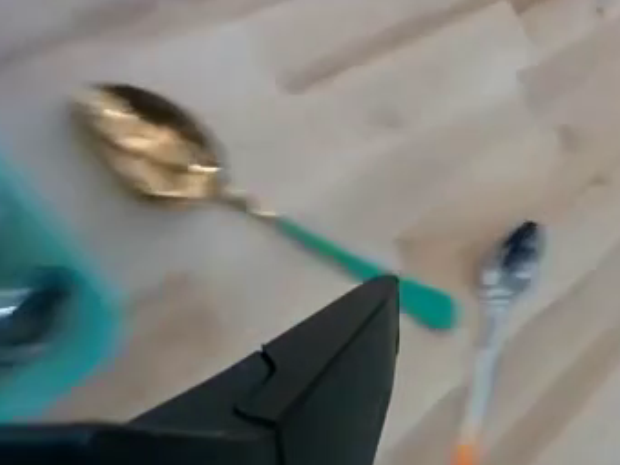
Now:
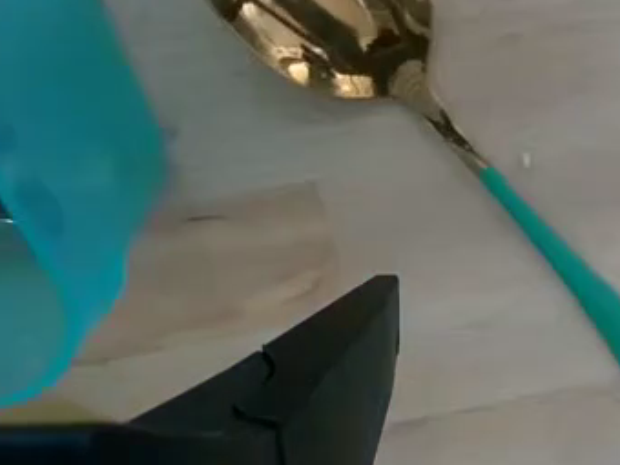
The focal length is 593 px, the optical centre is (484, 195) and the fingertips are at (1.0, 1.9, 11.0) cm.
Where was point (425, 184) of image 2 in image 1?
[250, 245]
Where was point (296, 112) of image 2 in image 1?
[154, 227]
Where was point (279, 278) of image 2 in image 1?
[180, 343]
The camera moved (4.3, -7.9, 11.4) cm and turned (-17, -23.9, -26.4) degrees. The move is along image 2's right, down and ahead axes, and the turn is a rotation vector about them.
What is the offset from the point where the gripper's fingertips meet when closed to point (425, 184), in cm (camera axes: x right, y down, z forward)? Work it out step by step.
In image 1: (250, 245)
Lens distortion: small
Without the rotation = (250, 245) rotated by (17, 23.9, 26.4) degrees = (541, 22)
Shift in y = 22 - 184 = -162 px
Pixels from centre = 22 - 195 = -173 px
Depth = (focal length * move down - pixels from centre * move ahead) / shift = (593 * (-7.9) - (-173) * 11.4) / (-162) = (-4684.7 - (-1972.2)) / (-162) = -2712.5 / (-162) = 16.7 cm
Right of the camera = (x - centre x) * depth / focal length = (425 - 484) * 16.7 / 593 = -1.7 cm
Down from the camera = (y - centre y) * depth / focal length = (184 - 195) * 16.7 / 593 = -0.3 cm
Offset = (right, down, depth) - fingertips = (-1.7, -0.3, 16.7) - (1.0, 1.9, 11.0) = (-2.7, -2.2, 5.7) cm
Is that point where the fingertips would close? no
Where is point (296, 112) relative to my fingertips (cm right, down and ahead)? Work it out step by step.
In image 1: (154, 227)
Lens distortion: small
Without the rotation = (154, 227) rotated by (17, 23.9, 26.4) degrees = (472, -29)
Shift in x = 472 - 296 = 176 px
Pixels from centre = 472 - 484 = -12 px
Depth = (focal length * move right - pixels from centre * move ahead) / shift = (593 * 4.3 - (-12) * 11.4) / 176 = (2549.9 - (-136.8)) / 176 = 2686.7 / 176 = 15.3 cm
Right of the camera = (x - centre x) * depth / focal length = (296 - 484) * 15.3 / 593 = -4.9 cm
Down from the camera = (y - centre y) * depth / focal length = (112 - 195) * 15.3 / 593 = -2.1 cm
Offset = (right, down, depth) - fingertips = (-4.9, -2.1, 15.3) - (1.0, 1.9, 11.0) = (-5.9, -4.0, 4.3) cm
Is that point where the fingertips would close? no
